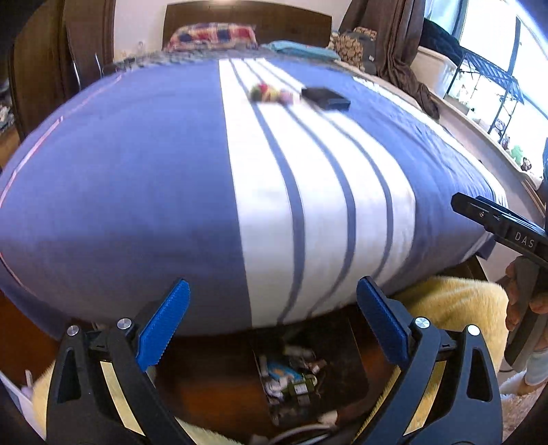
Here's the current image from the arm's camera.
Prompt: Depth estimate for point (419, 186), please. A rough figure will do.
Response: about 9 in

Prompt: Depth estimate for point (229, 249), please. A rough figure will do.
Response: about 6 in

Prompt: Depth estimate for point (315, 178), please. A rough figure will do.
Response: about 7 in

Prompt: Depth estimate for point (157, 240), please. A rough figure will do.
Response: about 6 in

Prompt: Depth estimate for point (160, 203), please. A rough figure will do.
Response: about 6 in

